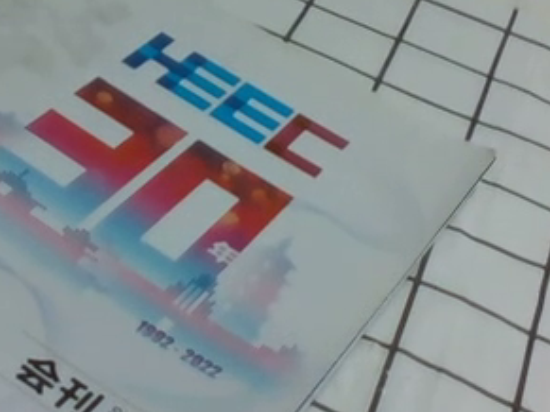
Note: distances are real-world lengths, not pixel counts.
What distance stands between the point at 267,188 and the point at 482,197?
102 millimetres

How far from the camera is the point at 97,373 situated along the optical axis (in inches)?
14.44

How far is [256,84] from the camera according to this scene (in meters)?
0.499

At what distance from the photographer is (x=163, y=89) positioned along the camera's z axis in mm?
479

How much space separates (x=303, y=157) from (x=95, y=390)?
15.3cm

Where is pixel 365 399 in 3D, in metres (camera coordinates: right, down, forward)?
(0.032, 0.068, 0.405)

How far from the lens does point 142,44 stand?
1.629 feet

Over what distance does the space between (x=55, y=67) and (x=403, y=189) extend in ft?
0.499

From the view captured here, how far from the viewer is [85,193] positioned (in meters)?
0.422

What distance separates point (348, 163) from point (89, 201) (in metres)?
0.116

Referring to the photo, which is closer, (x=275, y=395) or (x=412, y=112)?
(x=275, y=395)

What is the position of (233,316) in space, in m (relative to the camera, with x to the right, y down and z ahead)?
(-0.014, 0.039, 0.401)

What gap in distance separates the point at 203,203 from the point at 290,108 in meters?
0.077

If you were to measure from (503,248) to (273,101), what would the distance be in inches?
4.47

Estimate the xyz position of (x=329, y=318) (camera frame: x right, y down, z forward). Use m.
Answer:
(0.020, 0.040, 0.414)

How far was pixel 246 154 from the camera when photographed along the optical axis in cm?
46.5

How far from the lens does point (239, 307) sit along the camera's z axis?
0.405 metres

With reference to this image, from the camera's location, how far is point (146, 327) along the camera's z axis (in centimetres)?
38.6

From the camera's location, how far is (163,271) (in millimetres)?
407

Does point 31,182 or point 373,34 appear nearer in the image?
point 31,182
